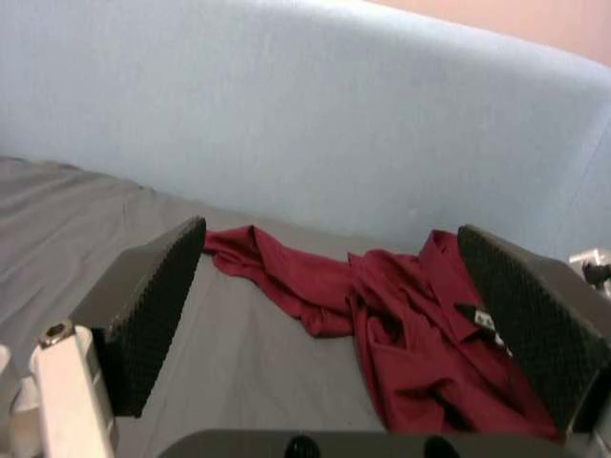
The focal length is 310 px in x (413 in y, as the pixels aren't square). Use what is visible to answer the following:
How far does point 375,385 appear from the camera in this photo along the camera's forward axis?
0.384 metres

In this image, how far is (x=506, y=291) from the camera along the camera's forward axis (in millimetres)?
97

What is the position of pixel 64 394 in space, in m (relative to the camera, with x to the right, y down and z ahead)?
(-0.048, 0.025, 0.061)

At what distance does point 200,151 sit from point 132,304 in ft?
2.244

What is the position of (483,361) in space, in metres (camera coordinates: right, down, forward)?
(0.248, 0.135, 0.422)

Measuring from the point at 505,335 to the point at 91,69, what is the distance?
0.794 meters

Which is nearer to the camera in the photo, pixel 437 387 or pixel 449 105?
pixel 437 387

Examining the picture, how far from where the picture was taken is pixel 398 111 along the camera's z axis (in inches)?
26.00

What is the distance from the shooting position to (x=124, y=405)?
0.259ft

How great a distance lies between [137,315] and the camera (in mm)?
78

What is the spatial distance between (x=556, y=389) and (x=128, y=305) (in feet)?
0.365

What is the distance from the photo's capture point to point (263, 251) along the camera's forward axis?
0.493 m

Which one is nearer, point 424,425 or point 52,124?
point 424,425

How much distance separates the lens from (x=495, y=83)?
633 mm

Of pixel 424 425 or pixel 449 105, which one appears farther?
pixel 449 105

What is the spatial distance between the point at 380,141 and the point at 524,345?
2.051ft

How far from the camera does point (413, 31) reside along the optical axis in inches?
24.51

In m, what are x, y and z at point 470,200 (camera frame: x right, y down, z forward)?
(0.385, -0.052, 0.709)

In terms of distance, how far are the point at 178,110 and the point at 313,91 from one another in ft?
0.993

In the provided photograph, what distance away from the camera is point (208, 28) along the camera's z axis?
626 mm

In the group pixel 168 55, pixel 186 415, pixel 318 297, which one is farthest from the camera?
pixel 168 55

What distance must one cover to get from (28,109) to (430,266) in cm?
86.1

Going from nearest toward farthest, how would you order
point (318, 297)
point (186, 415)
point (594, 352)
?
point (594, 352)
point (186, 415)
point (318, 297)
